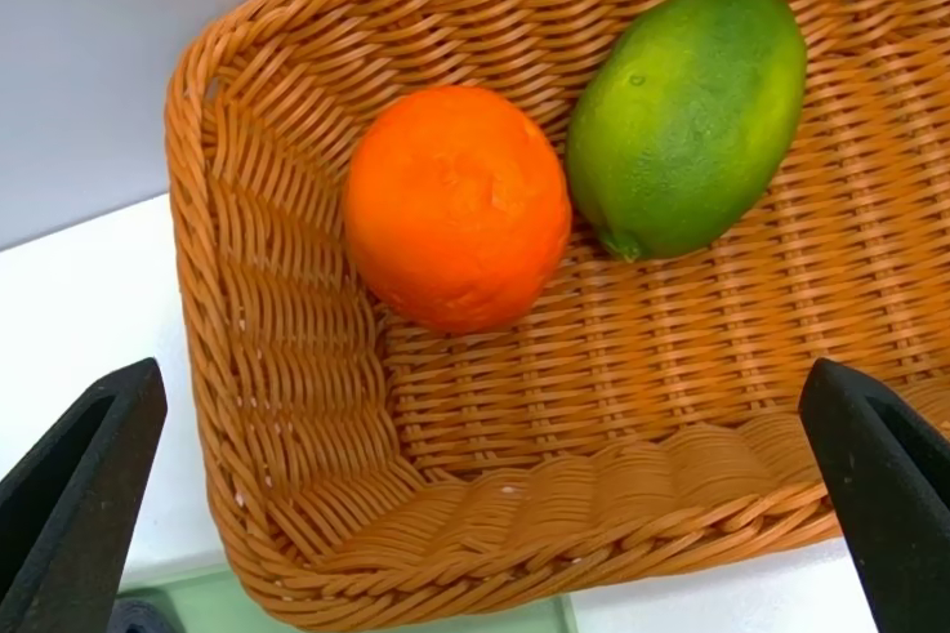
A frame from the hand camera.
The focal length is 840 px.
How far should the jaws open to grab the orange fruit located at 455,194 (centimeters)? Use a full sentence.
The span of the orange fruit located at 455,194 from edge to edge is 6.9 centimeters.

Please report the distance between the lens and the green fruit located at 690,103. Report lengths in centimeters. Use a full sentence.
In camera coordinates, the green fruit located at 690,103 has a depth of 23.2 centimeters.

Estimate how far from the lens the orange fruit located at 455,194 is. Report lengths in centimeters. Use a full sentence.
The distance between the lens and the orange fruit located at 455,194 is 23.9 centimeters.

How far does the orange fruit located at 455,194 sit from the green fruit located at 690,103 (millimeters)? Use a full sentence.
The straight-line distance between the green fruit located at 690,103 and the orange fruit located at 455,194 is 69 millimeters.

